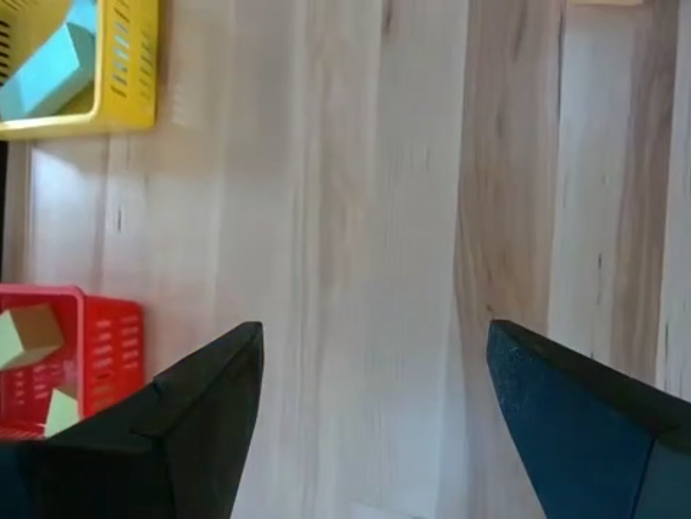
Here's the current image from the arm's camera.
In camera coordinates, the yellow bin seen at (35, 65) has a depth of 0.288 m.
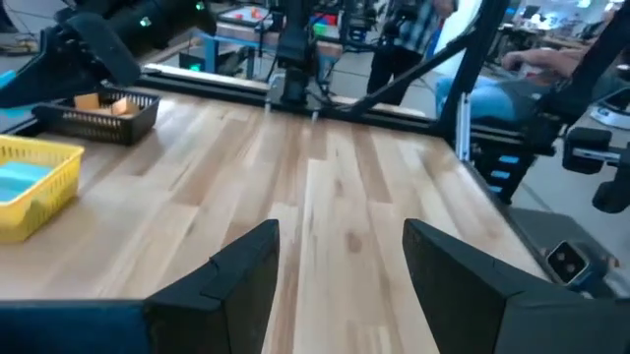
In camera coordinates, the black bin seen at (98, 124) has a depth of 0.469 m.
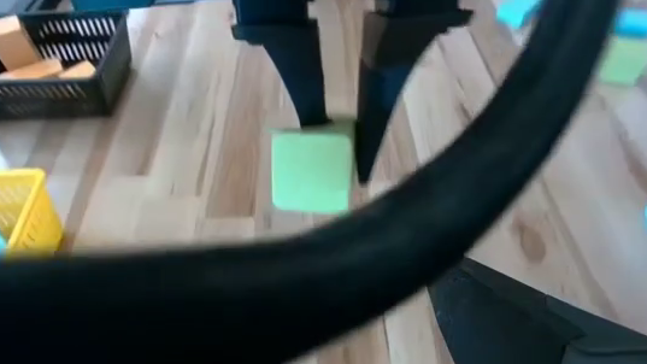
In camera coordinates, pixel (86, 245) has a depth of 0.276 m.
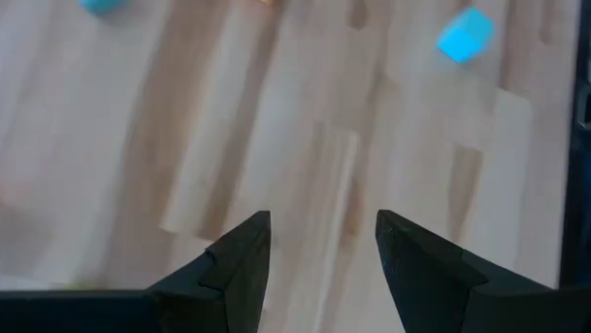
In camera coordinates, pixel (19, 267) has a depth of 0.203 m.
